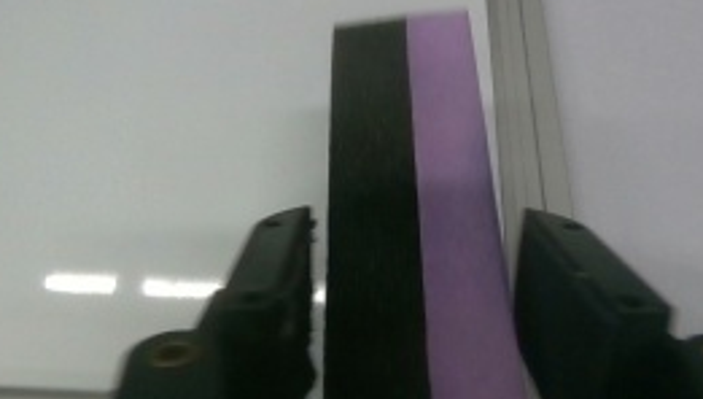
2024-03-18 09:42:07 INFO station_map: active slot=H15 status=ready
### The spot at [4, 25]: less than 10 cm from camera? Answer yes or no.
No.

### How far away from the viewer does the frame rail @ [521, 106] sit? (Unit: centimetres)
17.4

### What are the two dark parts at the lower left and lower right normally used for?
They are normally used to grasp and hold things.

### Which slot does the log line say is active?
H15

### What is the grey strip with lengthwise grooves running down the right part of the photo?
It looks like the metal edging between two pale panels.

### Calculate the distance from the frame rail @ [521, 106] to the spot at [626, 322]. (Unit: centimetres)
11.6

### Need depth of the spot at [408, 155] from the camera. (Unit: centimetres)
9.0

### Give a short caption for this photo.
Black and purple block between gripper fingers

